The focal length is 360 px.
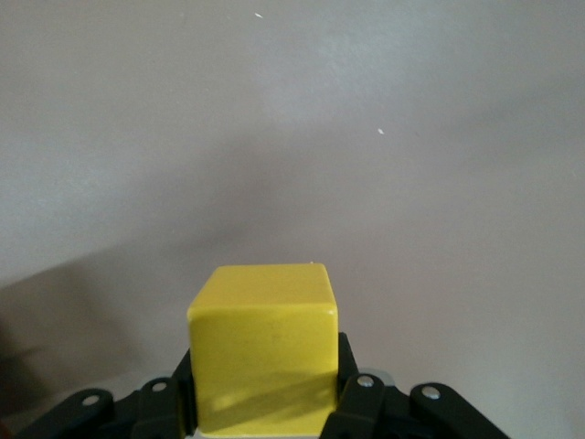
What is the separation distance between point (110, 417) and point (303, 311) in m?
0.066

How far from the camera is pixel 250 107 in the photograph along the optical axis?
37.7 cm

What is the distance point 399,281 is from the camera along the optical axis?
43.5 cm

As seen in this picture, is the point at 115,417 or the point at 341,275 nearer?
the point at 115,417

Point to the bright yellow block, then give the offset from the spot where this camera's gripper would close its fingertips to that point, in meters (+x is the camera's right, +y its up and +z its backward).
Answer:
(263,343), offset (0.001, 0.020, 0.048)

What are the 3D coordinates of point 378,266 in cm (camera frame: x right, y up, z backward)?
(10.2, -5.5, -43.0)

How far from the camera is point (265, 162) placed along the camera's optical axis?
1.295ft

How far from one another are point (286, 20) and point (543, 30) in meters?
0.256

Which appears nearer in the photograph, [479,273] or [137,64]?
[137,64]

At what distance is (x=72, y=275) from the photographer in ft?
1.448

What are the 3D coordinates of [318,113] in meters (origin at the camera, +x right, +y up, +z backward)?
(0.025, 0.115, -0.378)

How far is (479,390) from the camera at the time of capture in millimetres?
482

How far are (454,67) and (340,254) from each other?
0.775ft

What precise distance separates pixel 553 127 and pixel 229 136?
1.148ft

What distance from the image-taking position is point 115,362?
480 millimetres

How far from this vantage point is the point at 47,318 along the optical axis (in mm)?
461

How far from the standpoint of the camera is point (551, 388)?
1.571ft

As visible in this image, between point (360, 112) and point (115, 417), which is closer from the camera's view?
point (115, 417)
